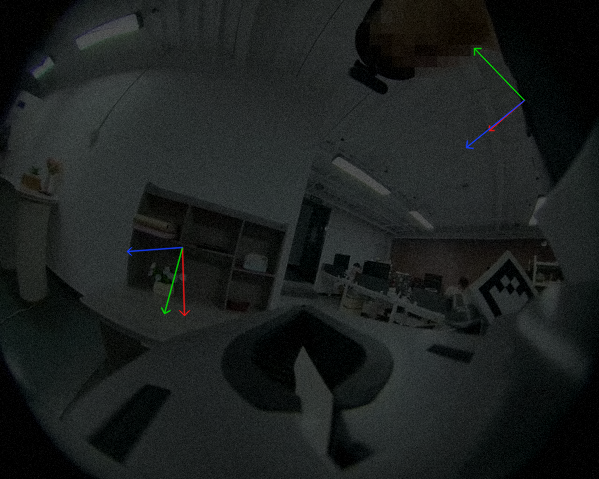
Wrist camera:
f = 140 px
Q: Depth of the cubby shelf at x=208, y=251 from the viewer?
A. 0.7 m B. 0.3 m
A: A. 0.7 m
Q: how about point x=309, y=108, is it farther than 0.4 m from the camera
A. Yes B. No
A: A. Yes
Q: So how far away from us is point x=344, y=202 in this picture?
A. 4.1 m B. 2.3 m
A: A. 4.1 m
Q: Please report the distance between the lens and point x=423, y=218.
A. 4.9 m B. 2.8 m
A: B. 2.8 m
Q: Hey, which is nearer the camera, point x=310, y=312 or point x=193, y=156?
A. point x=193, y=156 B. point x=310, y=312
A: B. point x=310, y=312
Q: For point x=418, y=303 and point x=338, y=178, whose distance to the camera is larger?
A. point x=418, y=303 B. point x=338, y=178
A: B. point x=338, y=178
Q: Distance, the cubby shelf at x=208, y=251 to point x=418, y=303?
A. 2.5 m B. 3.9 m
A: A. 2.5 m
